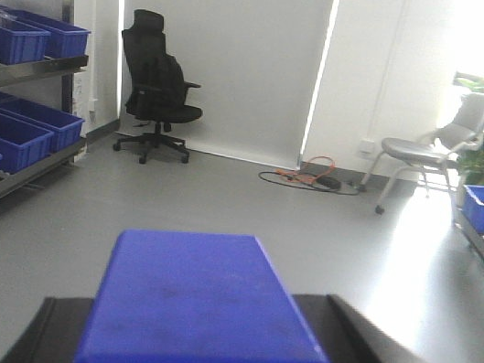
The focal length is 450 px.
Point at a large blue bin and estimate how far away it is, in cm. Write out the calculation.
Location: (198, 346)
Edge pixels: (82, 334), (312, 334)
Size in pixels = 312 - 82 = 230 px
Actual size: about 3.8 cm
Distance from the camera = focal length * actual size / size in pixels = 450 * 3.8 / 230 = 7.4 cm
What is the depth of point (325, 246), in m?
2.507
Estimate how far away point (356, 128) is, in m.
3.515
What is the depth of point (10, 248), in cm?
207.7
